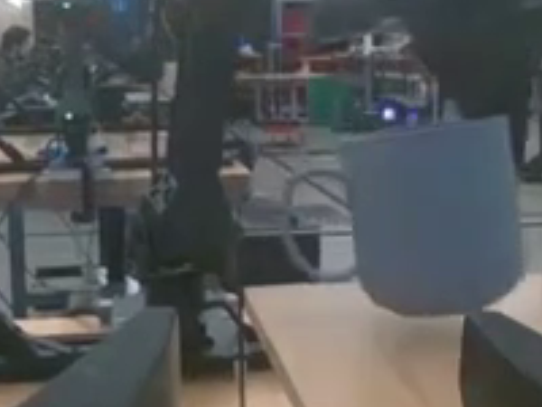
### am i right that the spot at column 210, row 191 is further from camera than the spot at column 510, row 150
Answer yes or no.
Yes

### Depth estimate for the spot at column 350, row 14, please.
17.0 inches

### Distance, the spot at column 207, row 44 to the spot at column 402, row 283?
12.2 inches

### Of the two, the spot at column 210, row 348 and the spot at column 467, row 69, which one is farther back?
The spot at column 210, row 348

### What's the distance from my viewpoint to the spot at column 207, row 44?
27.2 inches

